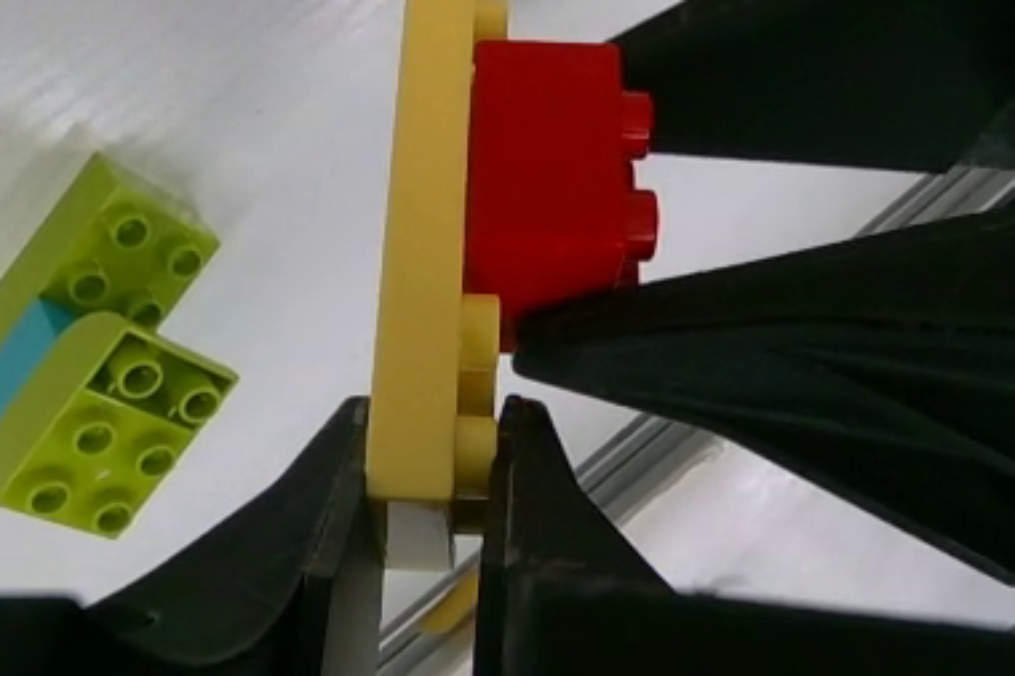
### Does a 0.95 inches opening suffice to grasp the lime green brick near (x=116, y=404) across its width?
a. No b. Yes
a

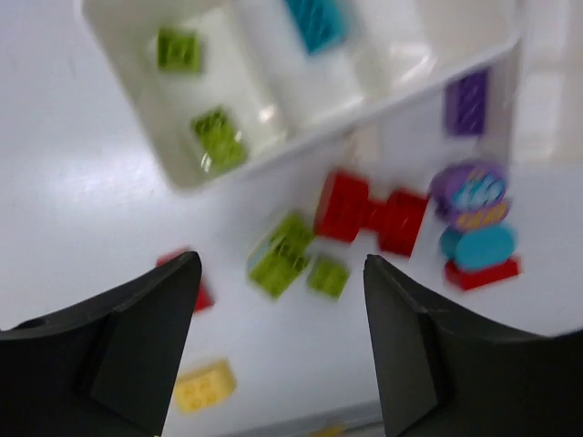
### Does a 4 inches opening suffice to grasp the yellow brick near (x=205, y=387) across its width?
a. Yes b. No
a

